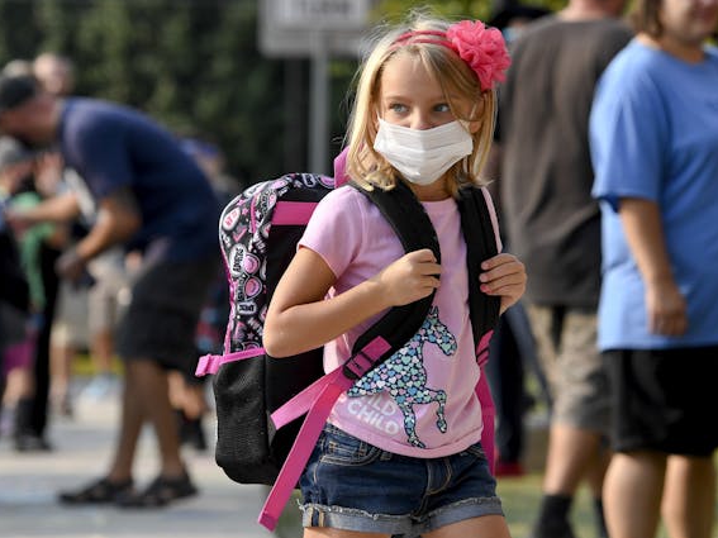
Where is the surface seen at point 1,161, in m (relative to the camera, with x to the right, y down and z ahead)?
(-2.01, -0.61, 21.85)

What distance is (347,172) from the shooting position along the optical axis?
7.82 m

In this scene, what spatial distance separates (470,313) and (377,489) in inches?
17.0

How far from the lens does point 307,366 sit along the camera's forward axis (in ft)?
26.2

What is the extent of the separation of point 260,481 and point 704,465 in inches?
157

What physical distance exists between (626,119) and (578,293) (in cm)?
212

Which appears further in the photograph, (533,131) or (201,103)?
(201,103)

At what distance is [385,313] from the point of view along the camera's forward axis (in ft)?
25.2

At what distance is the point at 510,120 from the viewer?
14.4 metres

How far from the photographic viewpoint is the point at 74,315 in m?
38.5

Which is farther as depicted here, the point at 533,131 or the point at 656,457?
the point at 533,131

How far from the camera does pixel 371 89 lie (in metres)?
7.78

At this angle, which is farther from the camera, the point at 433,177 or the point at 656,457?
the point at 656,457

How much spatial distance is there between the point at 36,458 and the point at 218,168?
8.91 m

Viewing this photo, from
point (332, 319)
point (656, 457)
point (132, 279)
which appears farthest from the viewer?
point (132, 279)

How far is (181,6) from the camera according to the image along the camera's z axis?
57.8 meters

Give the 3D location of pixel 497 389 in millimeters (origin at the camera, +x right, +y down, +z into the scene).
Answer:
(662, 577, 18629)

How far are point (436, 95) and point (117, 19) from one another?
1933 inches

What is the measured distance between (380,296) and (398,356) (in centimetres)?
27

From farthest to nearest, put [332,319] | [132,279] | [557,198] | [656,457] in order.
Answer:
[132,279] > [557,198] > [656,457] > [332,319]

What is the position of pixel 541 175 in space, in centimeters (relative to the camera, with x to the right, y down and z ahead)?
(65, -34, 1392)

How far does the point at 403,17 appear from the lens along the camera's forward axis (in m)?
8.48

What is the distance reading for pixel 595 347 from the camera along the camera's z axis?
1337 cm
